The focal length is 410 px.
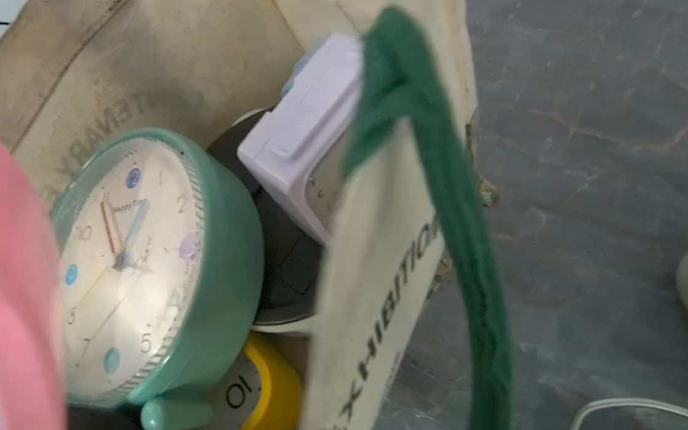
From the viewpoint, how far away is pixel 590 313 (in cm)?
27.5

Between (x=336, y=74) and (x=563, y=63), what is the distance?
259 mm

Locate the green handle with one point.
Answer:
[475,297]

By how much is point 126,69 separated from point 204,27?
0.161ft

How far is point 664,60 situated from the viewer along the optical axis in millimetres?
325

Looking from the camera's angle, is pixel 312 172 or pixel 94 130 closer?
pixel 312 172

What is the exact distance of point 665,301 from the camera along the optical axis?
0.886ft

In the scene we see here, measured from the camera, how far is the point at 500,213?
311 millimetres

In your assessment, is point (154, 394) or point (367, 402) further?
point (154, 394)

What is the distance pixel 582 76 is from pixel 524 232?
11.8 cm

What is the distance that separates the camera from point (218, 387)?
0.178m

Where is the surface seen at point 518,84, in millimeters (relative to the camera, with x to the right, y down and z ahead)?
(124, -91, 347)

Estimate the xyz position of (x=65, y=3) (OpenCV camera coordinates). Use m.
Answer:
(-0.132, -0.095, 0.174)

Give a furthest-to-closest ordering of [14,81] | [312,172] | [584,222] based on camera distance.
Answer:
[584,222] > [14,81] > [312,172]

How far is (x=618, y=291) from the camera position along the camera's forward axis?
0.277 meters

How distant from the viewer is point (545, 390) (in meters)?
0.265

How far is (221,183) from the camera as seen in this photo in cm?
17.3

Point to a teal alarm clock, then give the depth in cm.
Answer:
[148,265], 16.6 cm

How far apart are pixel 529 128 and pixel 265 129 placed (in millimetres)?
240
